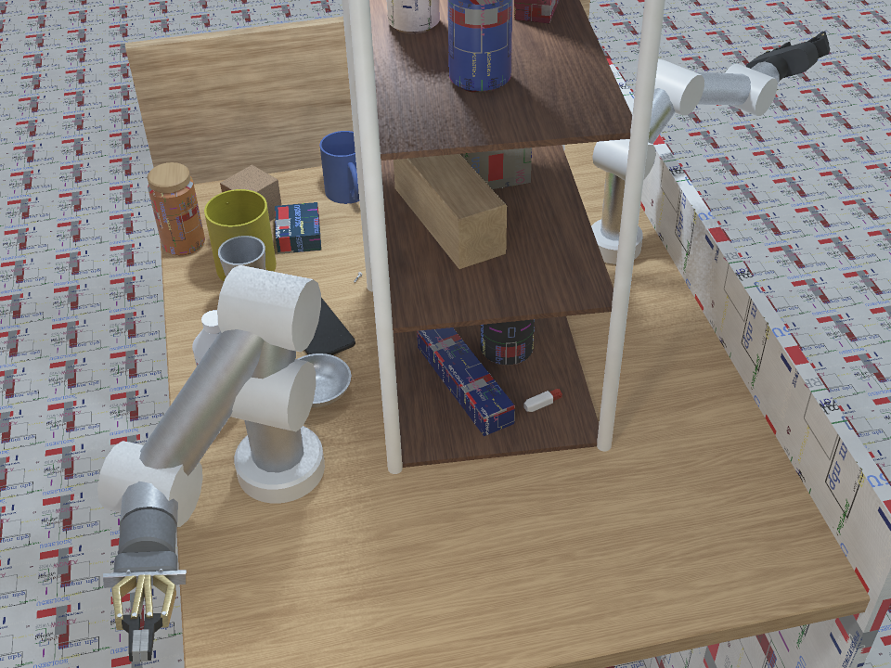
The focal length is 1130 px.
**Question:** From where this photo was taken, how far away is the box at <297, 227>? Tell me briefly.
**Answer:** About 1.75 m from the camera.

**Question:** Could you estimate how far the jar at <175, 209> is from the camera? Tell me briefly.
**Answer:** Roughly 1.69 m.

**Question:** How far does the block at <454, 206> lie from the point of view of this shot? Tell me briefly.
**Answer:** 1.31 m, roughly.

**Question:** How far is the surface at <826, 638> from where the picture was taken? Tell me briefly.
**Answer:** 1.41 m, roughly.

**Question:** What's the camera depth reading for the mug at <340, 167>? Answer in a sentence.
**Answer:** It's 1.80 m away.

